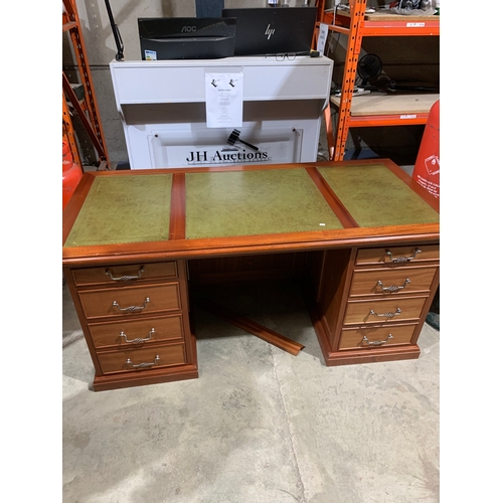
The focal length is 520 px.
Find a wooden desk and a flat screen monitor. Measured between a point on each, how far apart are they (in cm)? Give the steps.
Wooden desk: pixel (253, 220), depth ~ 238.7 cm
Flat screen monitor: pixel (186, 37), depth ~ 290.0 cm
Gap in the image plane ~ 111.1 cm
Depth gap = 290.0 - 238.7 = 51.3 cm
Straight-line distance = sqrt(gap in the image plane**2 + depth gap**2) = sqrt(111.1**2 + 51.3**2) = 122.4 cm
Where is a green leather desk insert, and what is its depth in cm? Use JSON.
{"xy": [256, 204], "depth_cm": 250.5}
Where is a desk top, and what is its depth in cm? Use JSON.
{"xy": [244, 211], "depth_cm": 244.9}
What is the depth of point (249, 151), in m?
3.422
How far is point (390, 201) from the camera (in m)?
2.562
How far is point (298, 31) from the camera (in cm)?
305.9
